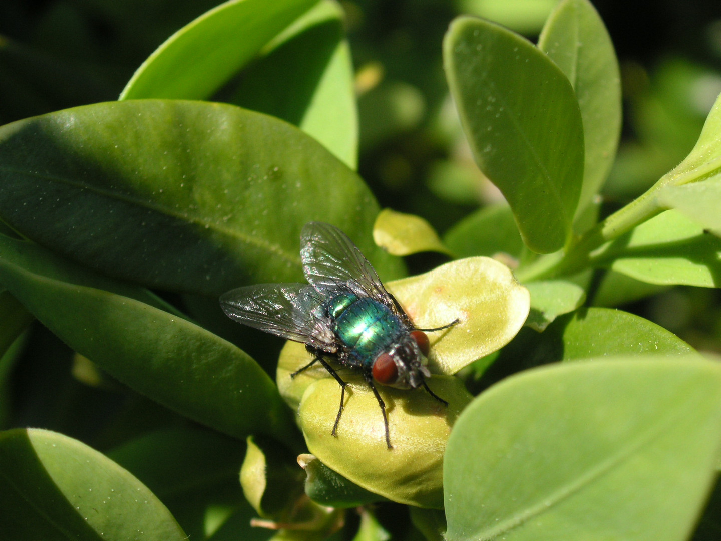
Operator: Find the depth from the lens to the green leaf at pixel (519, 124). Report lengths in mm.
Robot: 43
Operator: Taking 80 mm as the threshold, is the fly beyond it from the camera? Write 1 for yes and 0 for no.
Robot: 0
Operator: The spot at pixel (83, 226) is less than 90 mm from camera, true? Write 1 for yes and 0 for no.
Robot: 1
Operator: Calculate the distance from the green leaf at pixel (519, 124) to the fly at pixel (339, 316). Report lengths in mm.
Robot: 16
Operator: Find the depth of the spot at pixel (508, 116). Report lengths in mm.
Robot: 42
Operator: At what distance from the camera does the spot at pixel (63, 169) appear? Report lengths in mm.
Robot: 45
